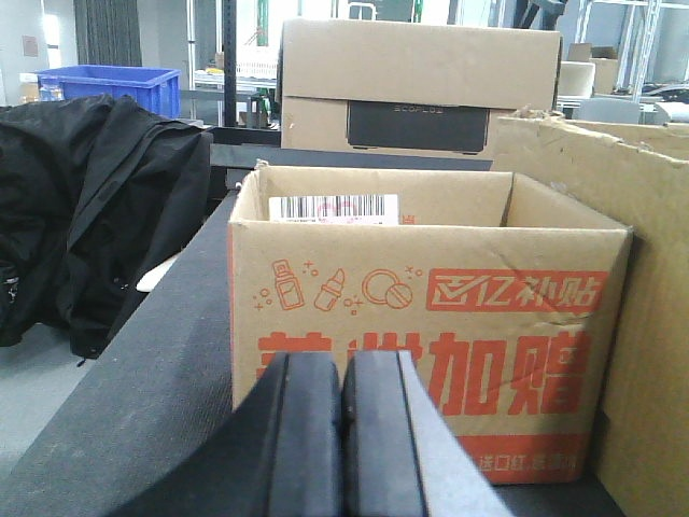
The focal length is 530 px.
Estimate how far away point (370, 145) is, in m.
1.076
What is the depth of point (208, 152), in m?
0.993
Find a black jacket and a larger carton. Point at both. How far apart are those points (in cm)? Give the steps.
Black jacket: pixel (103, 178), depth ≈ 96.7 cm
Larger carton: pixel (493, 282), depth ≈ 27.6 cm
Gap in the image plane ≈ 51.1 cm
Depth gap = 96.7 - 27.6 = 69.1 cm
Total distance = √(gap in the image plane² + depth gap²) = √(51.1² + 69.1²) = 85.9 cm
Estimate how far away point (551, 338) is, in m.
0.291
